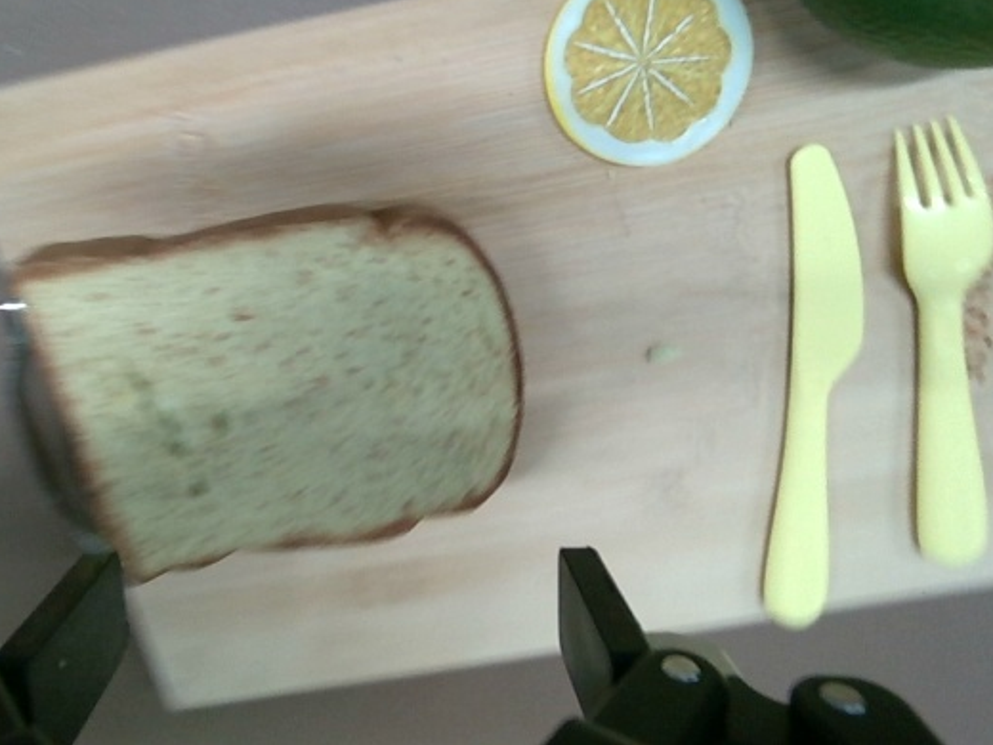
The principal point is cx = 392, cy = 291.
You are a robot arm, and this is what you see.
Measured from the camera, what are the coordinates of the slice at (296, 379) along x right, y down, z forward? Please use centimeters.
(-3.0, 2.7, 23.1)

